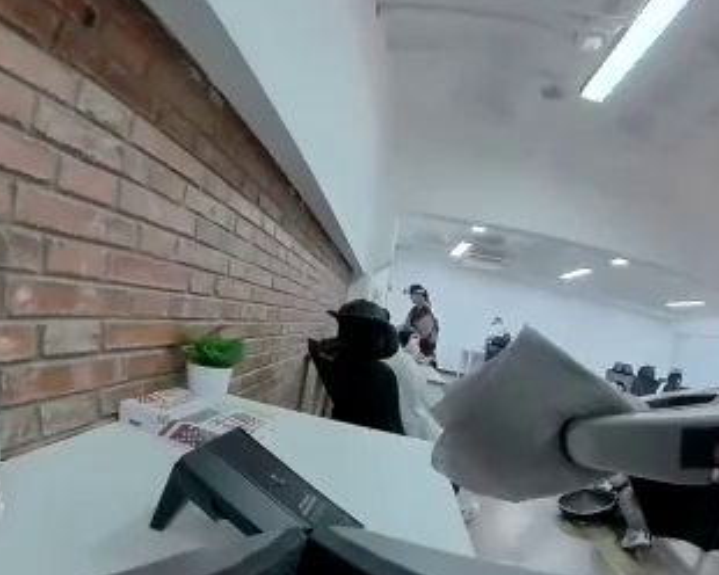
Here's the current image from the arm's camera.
A straight line from the telephone seen at column 253, row 481 to the surface at column 135, row 525 would be 144 millimeters long.
Between the surface at column 142, row 427 and the telephone seen at column 253, row 481, the one lying at greater depth is the surface at column 142, row 427.
Between the surface at column 476, row 453 and the surface at column 251, row 423, the more distant from the lens is the surface at column 251, row 423.
Of the surface at column 242, row 402 and the surface at column 291, row 515, the lower depth value goes to the surface at column 291, row 515.
Between the surface at column 251, row 423 and the surface at column 291, row 515, the distance is 312 millimeters.
The surface at column 135, row 525 is at a depth of 263 millimeters.
